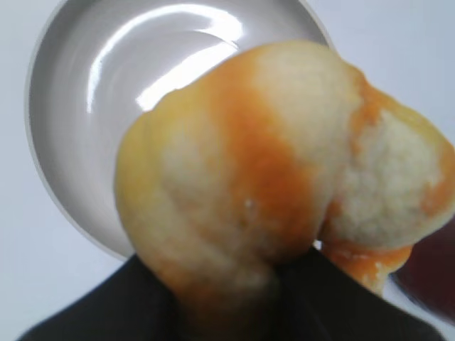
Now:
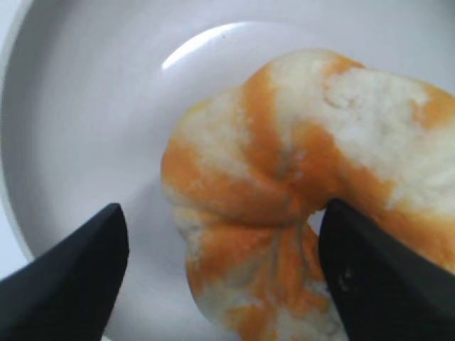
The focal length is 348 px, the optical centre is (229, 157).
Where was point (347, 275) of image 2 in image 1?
on the gripper
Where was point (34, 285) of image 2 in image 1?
on the gripper
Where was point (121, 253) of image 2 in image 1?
on the gripper
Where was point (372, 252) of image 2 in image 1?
on the gripper
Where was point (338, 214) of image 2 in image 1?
on the gripper
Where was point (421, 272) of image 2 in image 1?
on the gripper
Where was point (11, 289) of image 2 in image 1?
on the gripper
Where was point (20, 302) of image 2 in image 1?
on the gripper
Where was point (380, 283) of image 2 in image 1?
on the gripper
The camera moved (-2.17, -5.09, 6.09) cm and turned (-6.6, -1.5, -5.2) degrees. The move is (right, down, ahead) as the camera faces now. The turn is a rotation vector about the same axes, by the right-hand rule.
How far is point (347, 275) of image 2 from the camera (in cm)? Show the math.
Same point in image 1: it moves with the camera, so can't triangulate
Depth by eye ≈ 10.1 cm
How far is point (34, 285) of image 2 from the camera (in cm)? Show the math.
Same point in image 1: it moves with the camera, so can't triangulate
Depth by eye ≈ 7.4 cm
